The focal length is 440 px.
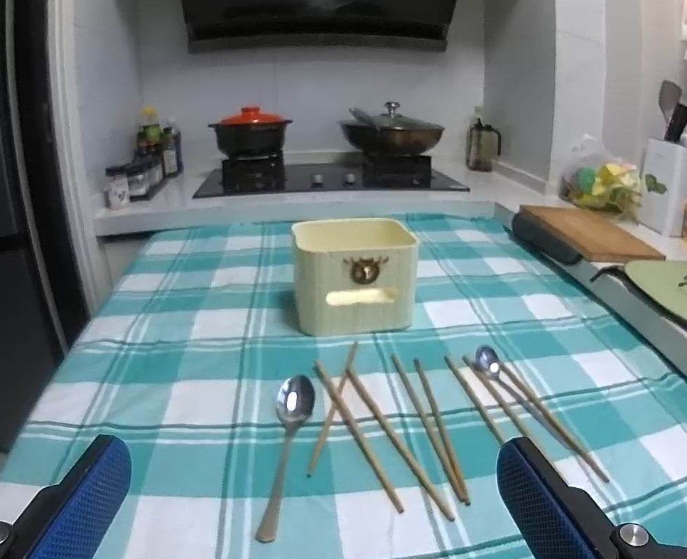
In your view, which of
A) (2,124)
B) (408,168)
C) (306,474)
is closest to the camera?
(306,474)

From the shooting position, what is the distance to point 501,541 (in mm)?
295

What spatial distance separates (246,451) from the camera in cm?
39.4

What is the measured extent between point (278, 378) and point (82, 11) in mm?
1014

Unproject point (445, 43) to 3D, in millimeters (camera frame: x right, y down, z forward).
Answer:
(370, -839, 1375)

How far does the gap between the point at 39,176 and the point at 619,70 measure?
1577mm

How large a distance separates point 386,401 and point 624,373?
1.135 feet

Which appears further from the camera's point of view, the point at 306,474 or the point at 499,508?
the point at 306,474

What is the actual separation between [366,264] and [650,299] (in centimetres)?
45.8

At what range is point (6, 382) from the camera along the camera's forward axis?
3.380ft

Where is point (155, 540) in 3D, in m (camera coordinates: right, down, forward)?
(-0.150, 0.209, 0.286)

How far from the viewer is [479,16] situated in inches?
55.82

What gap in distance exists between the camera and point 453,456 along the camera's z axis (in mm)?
389

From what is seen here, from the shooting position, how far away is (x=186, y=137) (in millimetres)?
1460

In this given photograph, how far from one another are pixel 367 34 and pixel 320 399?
1.292 m

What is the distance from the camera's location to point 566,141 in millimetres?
1143

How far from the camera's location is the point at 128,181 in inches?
41.83

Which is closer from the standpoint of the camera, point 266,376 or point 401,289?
point 266,376

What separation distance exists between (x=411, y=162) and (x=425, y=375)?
907mm

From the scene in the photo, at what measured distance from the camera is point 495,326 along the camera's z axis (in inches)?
24.59

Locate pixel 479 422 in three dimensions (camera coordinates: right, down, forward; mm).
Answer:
(149, 150, 438)

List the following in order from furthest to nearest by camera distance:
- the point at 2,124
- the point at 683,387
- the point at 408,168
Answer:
the point at 408,168
the point at 2,124
the point at 683,387

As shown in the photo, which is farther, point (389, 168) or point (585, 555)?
point (389, 168)
